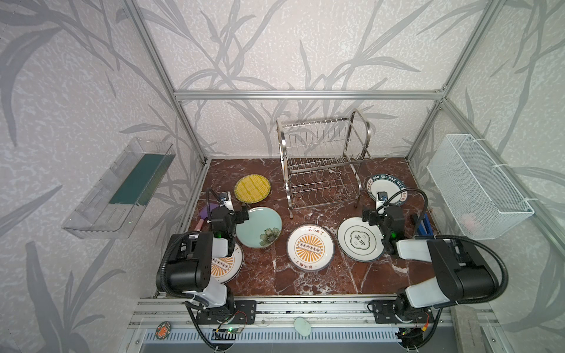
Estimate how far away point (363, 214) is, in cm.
87.6
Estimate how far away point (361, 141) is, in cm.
84.2
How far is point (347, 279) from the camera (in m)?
0.826
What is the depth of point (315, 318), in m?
0.744
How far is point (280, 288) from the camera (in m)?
0.806
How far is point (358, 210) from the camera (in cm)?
102.4
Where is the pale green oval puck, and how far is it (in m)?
(300, 324), 0.714 m
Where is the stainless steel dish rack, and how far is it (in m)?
(320, 166), 0.759 m
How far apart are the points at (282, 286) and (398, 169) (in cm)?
84.6
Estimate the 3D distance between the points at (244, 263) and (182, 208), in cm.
46.0
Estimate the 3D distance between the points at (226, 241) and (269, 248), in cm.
26.0
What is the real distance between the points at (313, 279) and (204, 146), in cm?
90.0
